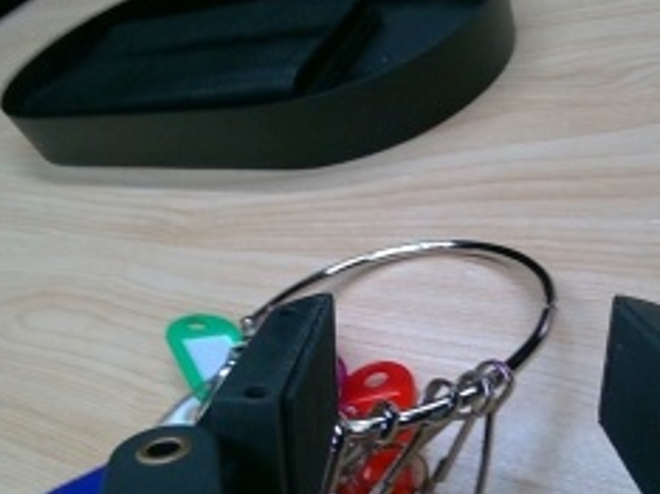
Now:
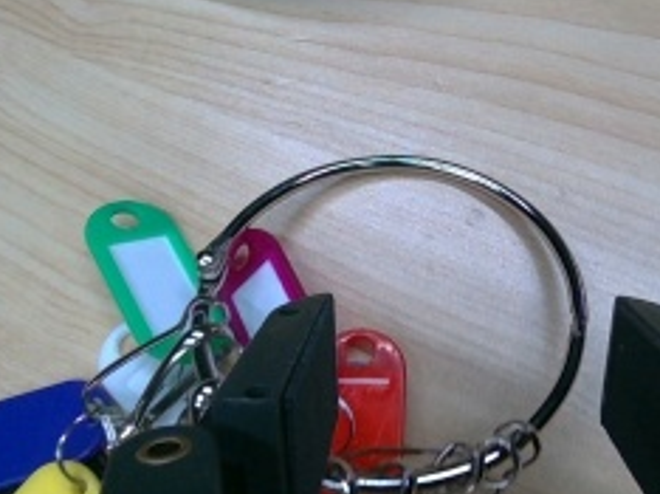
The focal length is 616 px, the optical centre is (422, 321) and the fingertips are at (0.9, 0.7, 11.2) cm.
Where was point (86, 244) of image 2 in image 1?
[168, 349]
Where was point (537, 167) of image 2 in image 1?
[516, 231]
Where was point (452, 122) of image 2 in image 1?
[446, 219]
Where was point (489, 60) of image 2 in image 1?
[471, 177]
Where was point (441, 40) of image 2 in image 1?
[434, 175]
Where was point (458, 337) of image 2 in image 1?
[463, 359]
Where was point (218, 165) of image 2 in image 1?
[270, 285]
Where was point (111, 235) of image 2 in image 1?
[184, 334]
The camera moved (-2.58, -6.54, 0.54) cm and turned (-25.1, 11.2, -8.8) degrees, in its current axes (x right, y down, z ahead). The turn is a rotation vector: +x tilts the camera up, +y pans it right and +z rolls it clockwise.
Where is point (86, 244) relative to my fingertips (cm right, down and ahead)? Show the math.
Same point in image 1: (168, 349)
Lens distortion: small
With the camera's turn undone = (168, 349) rotated by (25.1, -11.2, 8.8) degrees = (-3, -9)
Disparity in y = -9 - 244 = -253 px
Pixels from centre = -9 - 321 = -330 px
Depth = (focal length · move down - pixels from centre · move ahead) / disparity = (616 · (-6.54) - (-330) · 0.54) / (-253) = (-4028.64 - (-178.2)) / (-253) = -3850.44 / (-253) = 15.2 cm
Right of the camera = (x - centre x) · depth / focal length = (86 - 422) · 15.2 / 616 = -8.3 cm
Down from the camera = (y - centre y) · depth / focal length = (244 - 321) · 15.2 / 616 = -1.9 cm
From the fingertips = (right, down, depth) - fingertips = (-8.3, -1.9, 15.2) - (0.9, 0.7, 11.2) = (-9.2, -2.6, 4.0) cm
Between the fingers? no
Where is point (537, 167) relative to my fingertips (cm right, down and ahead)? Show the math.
Same point in image 1: (516, 231)
Lens distortion: small
With the camera's turn undone = (516, 231) rotated by (25.1, -11.2, 8.8) degrees = (437, -72)
Disparity in y = -72 - 167 = -239 px
Pixels from centre = -72 - 321 = -393 px
Depth = (focal length · move down - pixels from centre · move ahead) / disparity = (616 · (-6.54) - (-393) · 0.54) / (-239) = (-4028.64 - (-212.22)) / (-239) = -3816.42 / (-239) = 16.0 cm
Right of the camera = (x - centre x) · depth / focal length = (537 - 422) · 16.0 / 616 = 3.0 cm
Down from the camera = (y - centre y) · depth / focal length = (167 - 321) · 16.0 / 616 = -4.0 cm
From the fingertips = (right, down, depth) - fingertips = (3.0, -4.0, 16.0) - (0.9, 0.7, 11.2) = (2.1, -4.7, 4.8) cm
Between the fingers? no
